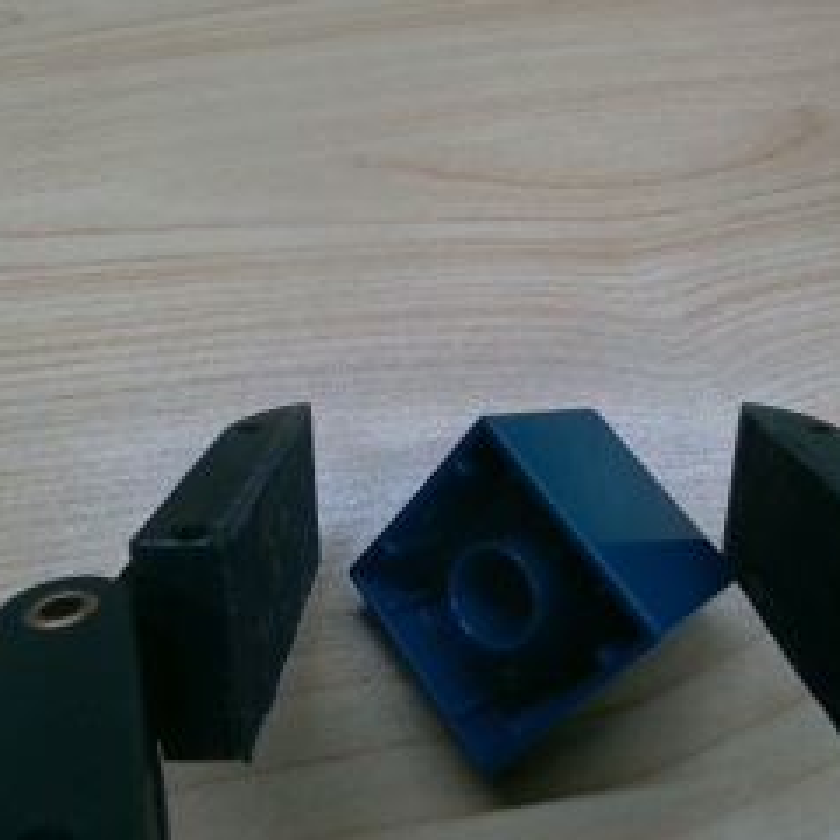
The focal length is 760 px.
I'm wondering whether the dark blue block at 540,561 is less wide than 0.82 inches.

No.

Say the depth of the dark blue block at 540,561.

80 millimetres.

